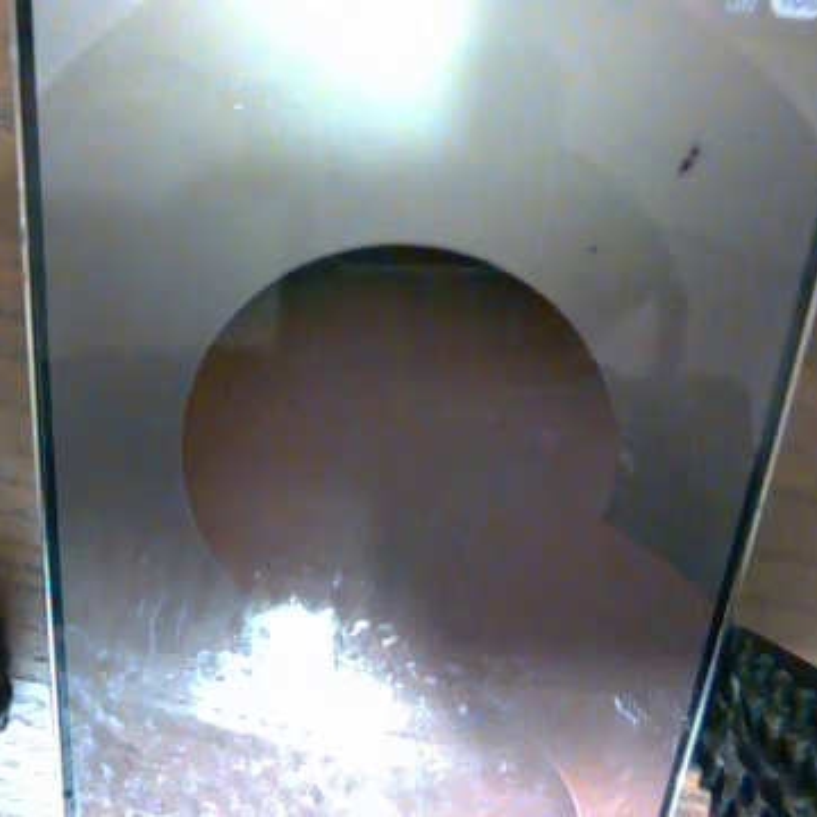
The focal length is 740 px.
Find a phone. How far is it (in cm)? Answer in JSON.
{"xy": [430, 228], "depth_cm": 7.5}
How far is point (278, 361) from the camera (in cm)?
8.0
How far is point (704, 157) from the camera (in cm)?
7.4
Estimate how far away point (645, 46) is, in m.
0.070
